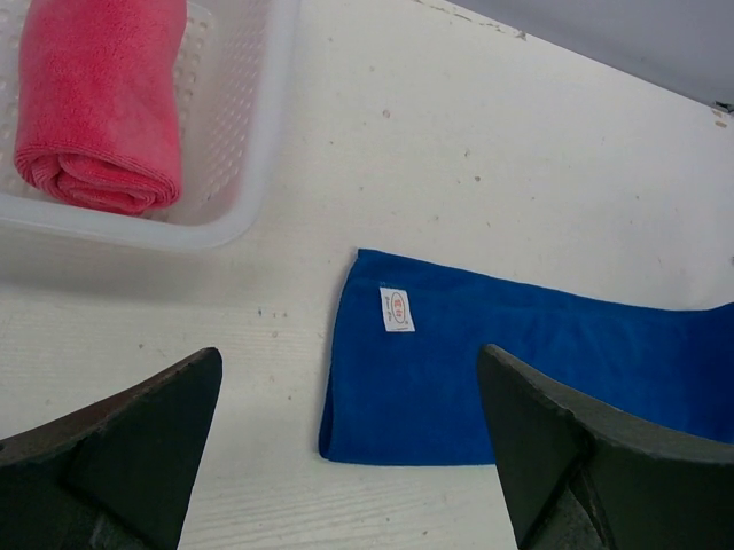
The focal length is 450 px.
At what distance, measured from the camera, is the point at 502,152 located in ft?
1.506

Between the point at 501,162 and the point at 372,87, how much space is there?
15.1 cm

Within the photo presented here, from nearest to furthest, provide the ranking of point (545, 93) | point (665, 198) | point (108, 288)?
point (108, 288), point (545, 93), point (665, 198)

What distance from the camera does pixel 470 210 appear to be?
422 millimetres

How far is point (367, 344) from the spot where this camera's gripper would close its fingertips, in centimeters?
19.5

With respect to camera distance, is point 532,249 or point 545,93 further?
point 545,93

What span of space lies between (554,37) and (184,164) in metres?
0.482

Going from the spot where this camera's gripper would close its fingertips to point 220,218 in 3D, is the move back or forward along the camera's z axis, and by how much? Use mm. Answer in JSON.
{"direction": "forward", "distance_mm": 66}

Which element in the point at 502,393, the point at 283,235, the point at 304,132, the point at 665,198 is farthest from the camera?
the point at 665,198

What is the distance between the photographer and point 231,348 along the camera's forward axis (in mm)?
302

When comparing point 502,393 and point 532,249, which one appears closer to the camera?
point 502,393

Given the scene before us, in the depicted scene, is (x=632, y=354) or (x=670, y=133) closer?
(x=632, y=354)

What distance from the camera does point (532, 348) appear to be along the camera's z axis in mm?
408

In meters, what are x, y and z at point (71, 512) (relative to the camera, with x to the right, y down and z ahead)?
(-0.050, 0.039, 0.073)

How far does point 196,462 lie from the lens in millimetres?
125

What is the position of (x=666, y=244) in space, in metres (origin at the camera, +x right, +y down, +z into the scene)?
(0.361, -0.042, 0.546)

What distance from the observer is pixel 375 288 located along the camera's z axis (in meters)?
0.357

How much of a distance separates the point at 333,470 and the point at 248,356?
99 millimetres

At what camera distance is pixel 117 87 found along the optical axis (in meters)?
0.231

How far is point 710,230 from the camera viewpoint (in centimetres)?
59.6

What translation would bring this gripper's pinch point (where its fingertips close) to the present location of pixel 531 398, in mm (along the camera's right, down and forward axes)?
(44, 3, -47)

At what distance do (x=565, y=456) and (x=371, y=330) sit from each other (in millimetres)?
264

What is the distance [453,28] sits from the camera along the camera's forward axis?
47.2 cm

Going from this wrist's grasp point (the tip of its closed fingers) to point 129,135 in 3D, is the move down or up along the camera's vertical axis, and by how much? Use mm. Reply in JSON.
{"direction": "up", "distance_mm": 100}

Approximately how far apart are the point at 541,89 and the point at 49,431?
0.555m

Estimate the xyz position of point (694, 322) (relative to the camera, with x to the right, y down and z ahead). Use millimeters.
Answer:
(372, 51, 513)

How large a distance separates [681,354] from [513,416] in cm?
50.1
